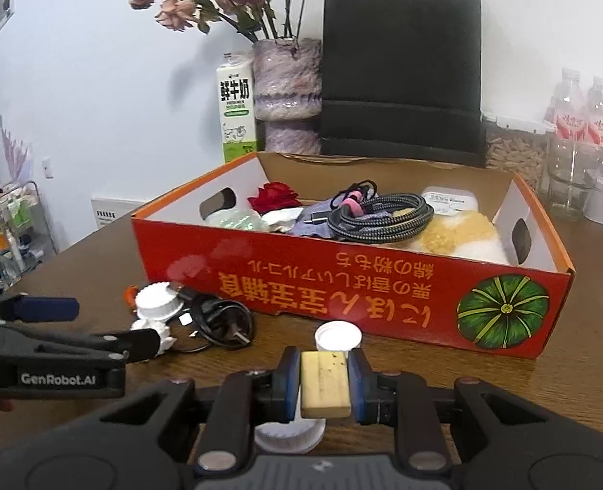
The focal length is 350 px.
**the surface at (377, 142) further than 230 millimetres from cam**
Yes.

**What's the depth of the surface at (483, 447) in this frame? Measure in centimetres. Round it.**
6 centimetres.

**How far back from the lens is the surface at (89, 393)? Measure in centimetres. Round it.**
13 centimetres.

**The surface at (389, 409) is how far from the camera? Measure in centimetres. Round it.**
9 centimetres.

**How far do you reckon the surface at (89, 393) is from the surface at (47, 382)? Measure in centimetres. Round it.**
2 centimetres.

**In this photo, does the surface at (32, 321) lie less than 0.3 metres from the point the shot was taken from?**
Yes.

